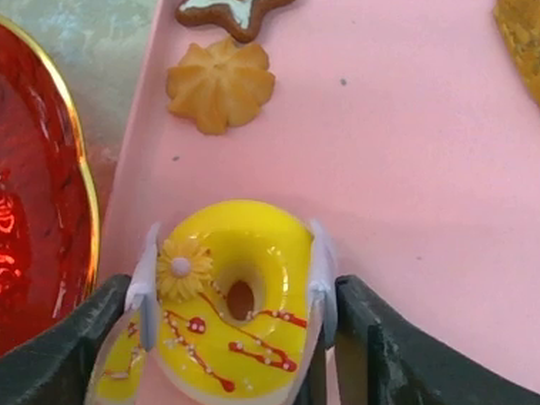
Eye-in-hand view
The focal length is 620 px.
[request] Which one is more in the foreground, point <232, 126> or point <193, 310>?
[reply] point <193, 310>
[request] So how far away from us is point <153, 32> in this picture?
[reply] about 25.5 centimeters
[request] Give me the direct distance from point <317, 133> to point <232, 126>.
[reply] about 3.3 centimeters
